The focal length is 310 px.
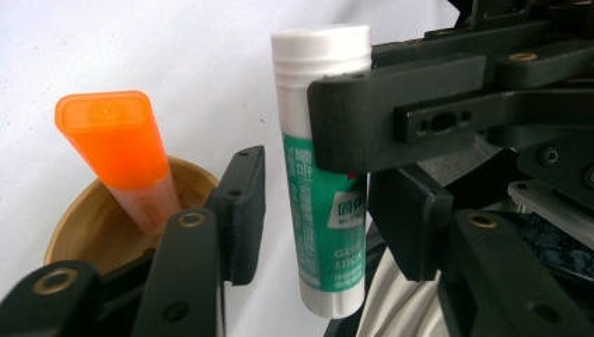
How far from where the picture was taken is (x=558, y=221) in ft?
0.400

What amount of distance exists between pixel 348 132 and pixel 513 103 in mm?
37

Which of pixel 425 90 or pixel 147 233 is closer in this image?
pixel 425 90

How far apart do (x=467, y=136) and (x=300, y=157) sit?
0.041 m

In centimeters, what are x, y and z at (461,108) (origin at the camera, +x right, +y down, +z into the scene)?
(3.7, -1.3, 6.8)

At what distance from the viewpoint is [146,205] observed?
13.2 centimetres

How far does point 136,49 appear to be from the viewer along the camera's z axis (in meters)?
0.223

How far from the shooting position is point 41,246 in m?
0.173

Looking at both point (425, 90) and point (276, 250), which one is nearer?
point (425, 90)

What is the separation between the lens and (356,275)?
99mm

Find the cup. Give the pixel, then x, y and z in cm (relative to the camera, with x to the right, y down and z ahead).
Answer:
[90,232], at (-9.5, 2.9, 13.9)

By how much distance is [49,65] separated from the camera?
19.9cm

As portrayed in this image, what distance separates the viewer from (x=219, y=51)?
248 millimetres

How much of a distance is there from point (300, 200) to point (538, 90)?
6.1cm

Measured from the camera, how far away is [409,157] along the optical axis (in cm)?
7.4

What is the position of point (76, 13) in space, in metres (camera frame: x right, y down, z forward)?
(-0.157, -0.110, 0.214)

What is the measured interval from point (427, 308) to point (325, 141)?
0.252 meters

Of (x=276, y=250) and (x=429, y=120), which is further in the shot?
(x=276, y=250)
